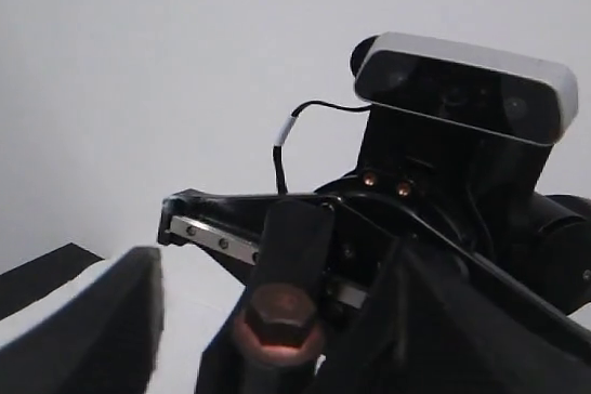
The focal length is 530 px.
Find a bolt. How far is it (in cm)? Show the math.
Position in the image: (280, 312)
Opposite edges: (246, 313), (316, 317)
Size in pixels = √((316 - 246)² + (317 - 313)²) = 70 px
Real size ≈ 1.8 cm
Distance = focal length · real size / size in pixels = 530 · 1.8 / 70 = 13.6 cm
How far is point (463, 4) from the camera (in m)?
0.594
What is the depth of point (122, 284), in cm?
9.7
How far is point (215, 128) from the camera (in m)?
0.744
